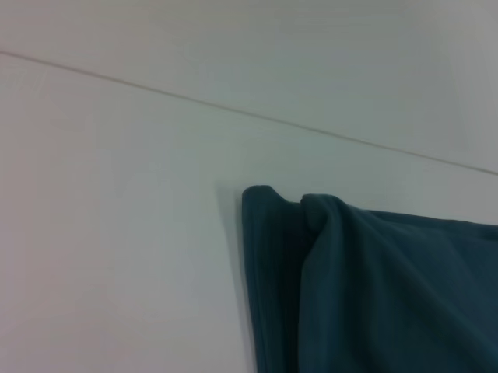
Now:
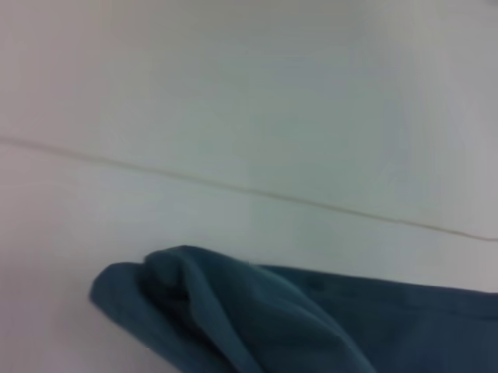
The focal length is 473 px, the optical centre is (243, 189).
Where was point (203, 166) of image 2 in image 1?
[216, 89]
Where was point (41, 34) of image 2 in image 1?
out of view
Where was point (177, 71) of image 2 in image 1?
out of view
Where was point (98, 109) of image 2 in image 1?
[87, 18]
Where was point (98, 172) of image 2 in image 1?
[85, 85]
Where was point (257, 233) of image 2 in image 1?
[284, 166]
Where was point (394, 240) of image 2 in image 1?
[448, 183]
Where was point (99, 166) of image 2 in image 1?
[87, 79]
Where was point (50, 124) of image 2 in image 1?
[27, 29]
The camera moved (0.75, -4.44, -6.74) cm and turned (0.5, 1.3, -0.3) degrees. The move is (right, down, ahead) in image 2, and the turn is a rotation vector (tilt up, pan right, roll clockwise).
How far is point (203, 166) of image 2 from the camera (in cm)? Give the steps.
Same point in image 1: (216, 89)
Lens distortion: small
Corrected for the turn = (216, 89) rotated by (-0.5, -1.3, 0.3) degrees = (206, 93)
Disparity in y = 93 - 166 = -73 px
Pixels from centre = 93 - 189 = -96 px
Depth = (focal length * move down - pixels from centre * move ahead) / disparity = (473 * (-4.44) - (-96) * (-6.74)) / (-73) = (-2100.12 - 647.04) / (-73) = -2747.16 / (-73) = 37.6 cm
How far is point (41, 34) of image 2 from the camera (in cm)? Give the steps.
Same point in image 1: out of view, so can't triangulate
Depth by eye: about 39.4 cm
